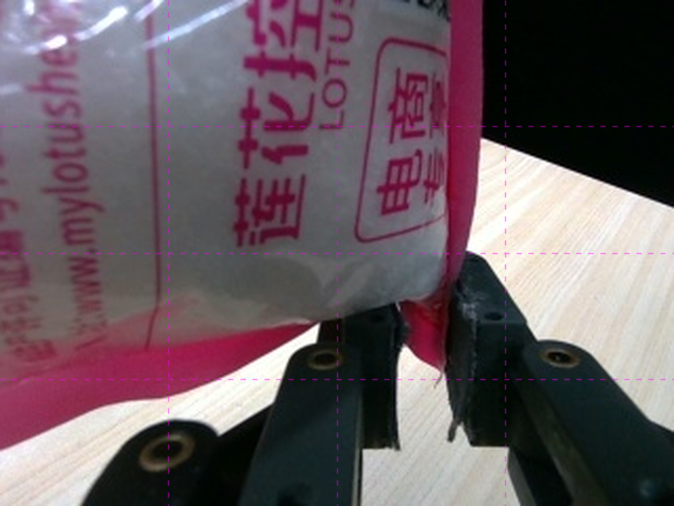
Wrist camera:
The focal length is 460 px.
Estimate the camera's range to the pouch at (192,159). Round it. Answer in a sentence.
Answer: The distance from the camera to the pouch at (192,159) is 5 cm.
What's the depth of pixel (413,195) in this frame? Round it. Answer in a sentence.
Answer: From where the picture was taken, pixel (413,195) is about 7 cm away.
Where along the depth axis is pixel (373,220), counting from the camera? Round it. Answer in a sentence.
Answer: The picture puts pixel (373,220) at a depth of 7 cm.
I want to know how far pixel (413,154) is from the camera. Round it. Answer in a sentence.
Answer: The camera's distance to pixel (413,154) comes out to 7 cm.
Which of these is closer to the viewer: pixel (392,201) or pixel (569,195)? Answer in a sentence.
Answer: When pixel (392,201) and pixel (569,195) are compared by distance to the camera, the closer is pixel (392,201).
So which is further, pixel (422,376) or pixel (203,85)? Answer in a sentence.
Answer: For pixel (422,376) versus pixel (203,85), the deeper object is pixel (422,376).
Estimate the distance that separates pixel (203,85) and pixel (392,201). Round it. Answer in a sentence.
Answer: The straight-line distance between pixel (203,85) and pixel (392,201) is 3 cm.
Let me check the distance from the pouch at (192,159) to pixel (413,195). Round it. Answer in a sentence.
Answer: The segment joining the pouch at (192,159) and pixel (413,195) has a length of 3 cm.
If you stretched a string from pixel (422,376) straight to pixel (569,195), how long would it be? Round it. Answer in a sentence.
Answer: The straight-line distance between pixel (422,376) and pixel (569,195) is 21 cm.
